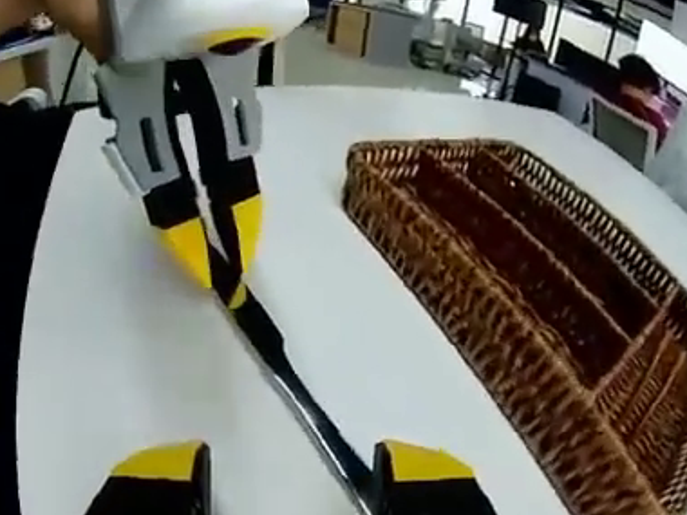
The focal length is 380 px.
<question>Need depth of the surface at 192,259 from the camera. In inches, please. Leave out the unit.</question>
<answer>7.5</answer>
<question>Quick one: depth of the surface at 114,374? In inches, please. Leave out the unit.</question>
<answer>6.7</answer>
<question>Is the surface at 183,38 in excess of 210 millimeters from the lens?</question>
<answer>Nope.</answer>
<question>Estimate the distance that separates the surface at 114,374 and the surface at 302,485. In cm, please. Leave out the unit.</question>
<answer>11.3</answer>
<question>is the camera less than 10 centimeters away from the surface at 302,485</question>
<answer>Nope.</answer>
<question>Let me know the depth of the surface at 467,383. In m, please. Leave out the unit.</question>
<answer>0.214</answer>
